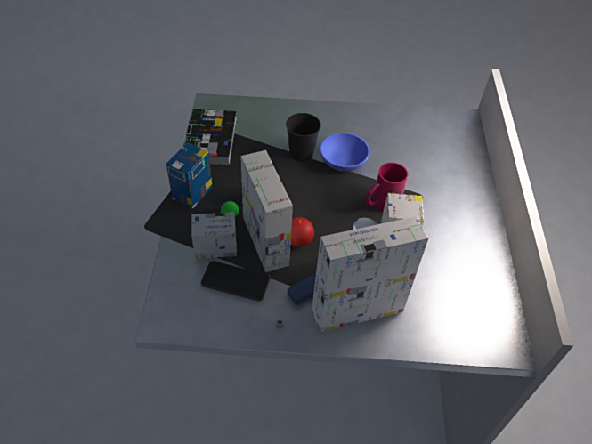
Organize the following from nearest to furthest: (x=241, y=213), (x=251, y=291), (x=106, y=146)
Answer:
(x=251, y=291) → (x=241, y=213) → (x=106, y=146)

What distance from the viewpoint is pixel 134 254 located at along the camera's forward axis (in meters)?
2.234

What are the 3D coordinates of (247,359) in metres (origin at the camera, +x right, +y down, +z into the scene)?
(-0.162, 0.458, 1.983)

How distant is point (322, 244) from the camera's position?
42.60 inches

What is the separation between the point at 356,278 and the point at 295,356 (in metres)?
0.230

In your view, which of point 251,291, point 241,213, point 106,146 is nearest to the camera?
point 251,291

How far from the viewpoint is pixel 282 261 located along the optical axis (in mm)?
1331

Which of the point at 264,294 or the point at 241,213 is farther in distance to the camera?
the point at 241,213

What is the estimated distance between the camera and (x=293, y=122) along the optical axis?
1543 millimetres

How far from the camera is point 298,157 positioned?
155.6 centimetres

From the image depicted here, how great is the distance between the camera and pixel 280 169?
1.547 meters

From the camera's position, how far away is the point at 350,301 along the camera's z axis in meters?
1.187

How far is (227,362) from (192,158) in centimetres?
85.0

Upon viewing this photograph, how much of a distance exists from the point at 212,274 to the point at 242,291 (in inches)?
3.20

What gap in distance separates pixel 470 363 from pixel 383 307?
0.671 ft

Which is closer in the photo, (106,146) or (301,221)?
(301,221)

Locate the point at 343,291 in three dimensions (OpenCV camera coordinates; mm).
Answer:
(90, 133, 1149)

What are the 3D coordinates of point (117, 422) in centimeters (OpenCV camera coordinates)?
(-55.2, 61.9, 183.0)

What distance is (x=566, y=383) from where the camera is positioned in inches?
78.06

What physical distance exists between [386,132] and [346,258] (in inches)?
27.04

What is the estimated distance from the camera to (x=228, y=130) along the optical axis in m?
1.587

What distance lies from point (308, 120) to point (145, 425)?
41.58 inches
